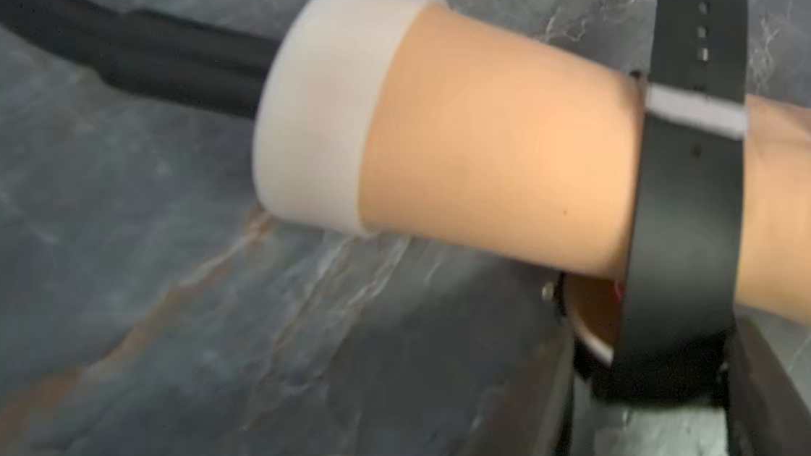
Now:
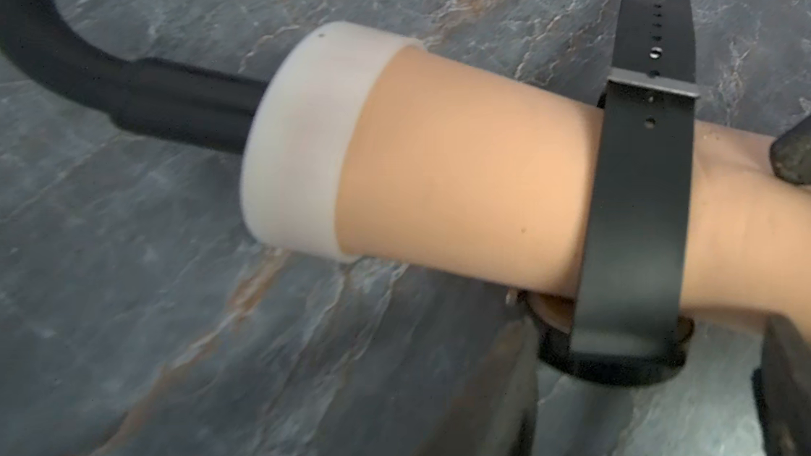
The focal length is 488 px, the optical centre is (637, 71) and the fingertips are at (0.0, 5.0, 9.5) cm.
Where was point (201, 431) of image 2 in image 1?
[208, 355]
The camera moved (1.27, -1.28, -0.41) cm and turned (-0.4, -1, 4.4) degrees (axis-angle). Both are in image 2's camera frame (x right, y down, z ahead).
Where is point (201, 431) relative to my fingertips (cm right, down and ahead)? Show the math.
Match in image 1: (208, 355)
Lens distortion: small, but non-square pixels can throw off triangulation
Depth by eye: about 10.3 cm
Right of the camera: about -9.2 cm
Down from the camera: about 7.1 cm
From the fingertips = (right, down, depth) - fingertips = (-9.2, 7.1, 10.3) - (0.0, 5.0, 9.5) = (-9.2, 2.1, 0.8) cm
Between the fingers? no
